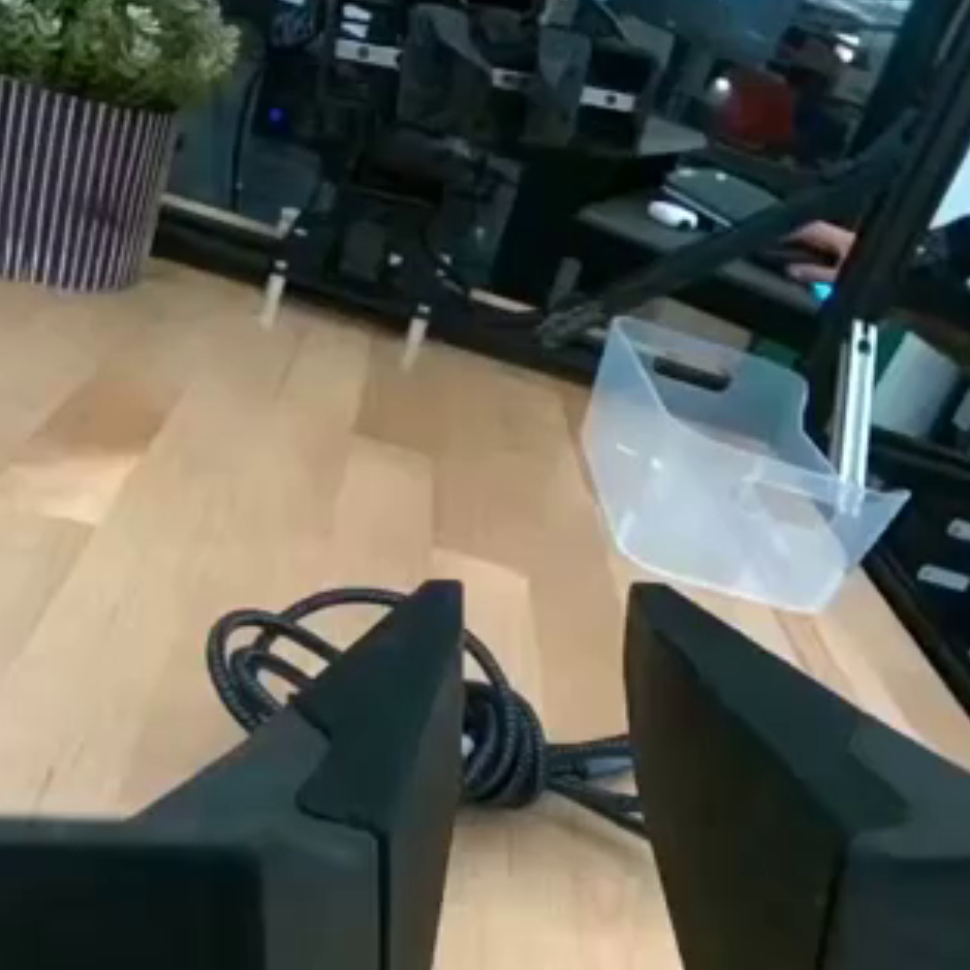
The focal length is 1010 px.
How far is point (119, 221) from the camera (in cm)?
62.1
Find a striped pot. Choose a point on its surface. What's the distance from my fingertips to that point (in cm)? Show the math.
Where the fingertips would meet: pixel (545, 630), depth ≈ 11.0 cm
Striped pot: pixel (54, 159), depth ≈ 58.0 cm
Ahead = object depth - fingertip depth = 58.0 - 11.0 = 47.0 cm
Right of the fingertips ≈ -24.1 cm
Down from the fingertips ≈ -19.0 cm
Distance = √(ahead² + right² + down²) = √(47.0² + (-24.1)² + (-19.0)²) = 56.1 cm
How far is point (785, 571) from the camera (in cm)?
54.0
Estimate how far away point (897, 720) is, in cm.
47.7
